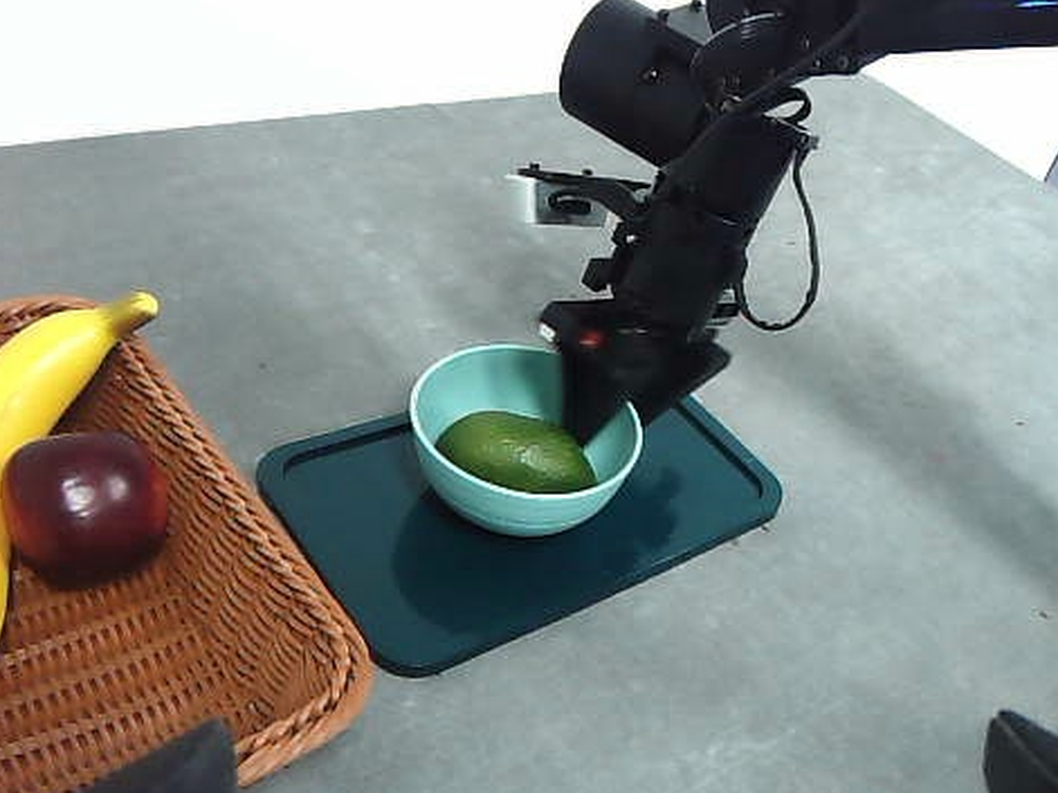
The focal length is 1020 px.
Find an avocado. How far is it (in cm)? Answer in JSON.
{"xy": [515, 452], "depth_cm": 51.5}
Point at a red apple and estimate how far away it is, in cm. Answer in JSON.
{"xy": [86, 493], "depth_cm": 42.2}
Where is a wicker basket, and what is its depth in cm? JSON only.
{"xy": [225, 627], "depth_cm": 44.1}
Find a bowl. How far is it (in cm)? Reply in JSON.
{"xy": [486, 376], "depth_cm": 55.0}
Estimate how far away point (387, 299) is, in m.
0.67
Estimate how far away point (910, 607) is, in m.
0.57
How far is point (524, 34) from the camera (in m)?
0.91
